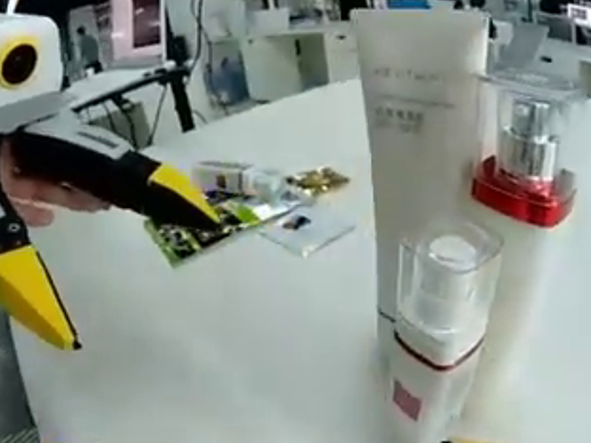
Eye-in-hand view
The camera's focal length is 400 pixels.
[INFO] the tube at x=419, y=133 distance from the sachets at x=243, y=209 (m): 0.28
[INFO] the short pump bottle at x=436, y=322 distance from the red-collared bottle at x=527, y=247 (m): 0.05
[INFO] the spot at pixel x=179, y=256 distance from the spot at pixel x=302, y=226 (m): 0.12
